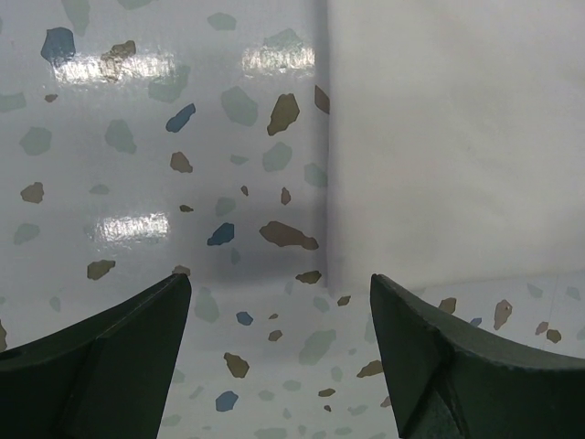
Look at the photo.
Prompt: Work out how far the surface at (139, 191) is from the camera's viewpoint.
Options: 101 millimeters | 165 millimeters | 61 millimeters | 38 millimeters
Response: 165 millimeters

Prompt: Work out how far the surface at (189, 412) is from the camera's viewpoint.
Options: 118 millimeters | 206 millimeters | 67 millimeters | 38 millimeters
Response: 206 millimeters

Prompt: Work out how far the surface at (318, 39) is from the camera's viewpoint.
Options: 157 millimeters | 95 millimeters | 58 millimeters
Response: 157 millimeters

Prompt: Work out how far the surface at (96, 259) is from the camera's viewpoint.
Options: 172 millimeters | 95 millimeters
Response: 172 millimeters

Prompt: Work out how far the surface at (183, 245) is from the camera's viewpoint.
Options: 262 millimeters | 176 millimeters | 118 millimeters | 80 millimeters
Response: 176 millimeters

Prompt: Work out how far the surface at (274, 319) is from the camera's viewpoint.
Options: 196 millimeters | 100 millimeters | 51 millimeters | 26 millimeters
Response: 196 millimeters

